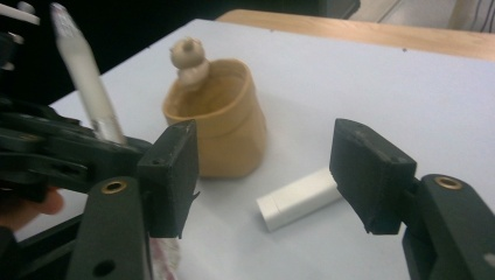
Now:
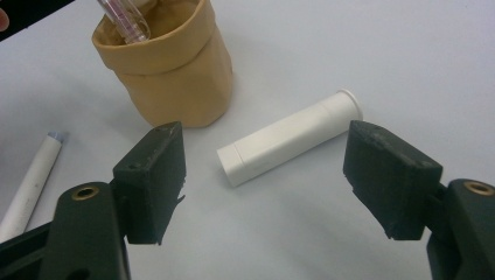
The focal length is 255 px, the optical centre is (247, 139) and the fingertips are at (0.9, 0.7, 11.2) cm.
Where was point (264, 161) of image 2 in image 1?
[297, 210]
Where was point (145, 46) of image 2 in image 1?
[207, 120]
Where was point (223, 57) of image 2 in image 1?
[260, 119]
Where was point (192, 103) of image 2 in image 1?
[235, 158]
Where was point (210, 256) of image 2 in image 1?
out of view
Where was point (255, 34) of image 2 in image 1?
[284, 93]
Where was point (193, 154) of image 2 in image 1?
[232, 200]
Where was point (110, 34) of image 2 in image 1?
[177, 107]
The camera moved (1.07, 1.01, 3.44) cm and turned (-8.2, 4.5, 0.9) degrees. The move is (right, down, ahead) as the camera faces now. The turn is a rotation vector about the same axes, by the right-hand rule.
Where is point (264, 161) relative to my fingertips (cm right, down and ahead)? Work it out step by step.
Same point in image 1: (297, 210)
Lens distortion: small, but the parallax is too slight for a reliable depth
Depth by eye: about 14.8 cm
Right of the camera = (x - centre x) * depth / focal length = (264 - 247) * 14.8 / 255 = 1.0 cm
Down from the camera = (y - centre y) * depth / focal length = (161 - 139) * 14.8 / 255 = 1.3 cm
Offset = (right, down, depth) - fingertips = (1.0, 1.3, 14.8) - (0.9, 0.7, 11.2) = (0.1, 0.6, 3.6) cm
Would the fingertips close on that exact spot? no
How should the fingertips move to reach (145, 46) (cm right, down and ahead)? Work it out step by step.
Same point in image 1: (207, 120)
Lens distortion: small
Without the rotation = (207, 120) rotated by (8.2, -4.5, -0.9) degrees = (184, 83)
Shift in x = 184 - 145 = 39 px
Pixels from centre = 184 - 247 = -63 px
Depth = (focal length * move right - pixels from centre * move ahead) / shift = (255 * 1.07 - (-63) * 3.44) / 39 = (272.85 - (-216.72)) / 39 = 489.57 / 39 = 12.6 cm
Right of the camera = (x - centre x) * depth / focal length = (145 - 247) * 12.6 / 255 = -5.0 cm
Down from the camera = (y - centre y) * depth / focal length = (46 - 139) * 12.6 / 255 = -4.6 cm
Offset = (right, down, depth) - fingertips = (-5.0, -4.6, 12.6) - (0.9, 0.7, 11.2) = (-5.9, -5.3, 1.4) cm
Would the fingertips close on that exact spot? no
